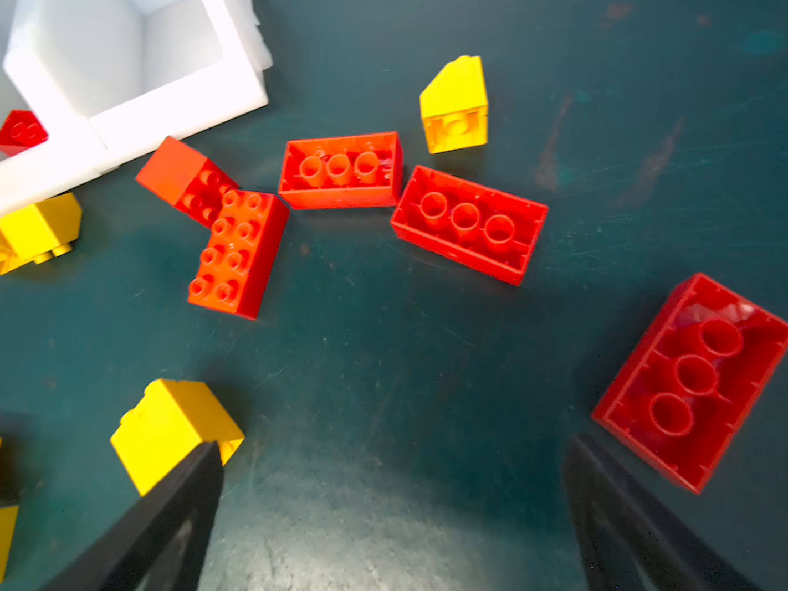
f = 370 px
Horizontal move in the image needed to bring the yellow sloped brick at [455, 106] to the lone red brick at [692, 381]: right.
Along the image's vertical axis, the yellow square brick at [174, 431] is displaced from the yellow sloped brick at [455, 106] in this direction: down.
the way the yellow square brick at [174, 431] has to move sideways to be horizontally centred in the shot: right.
Vertical direction of the lone red brick at [692, 381] from the yellow sloped brick at [455, 106] in the frame: down
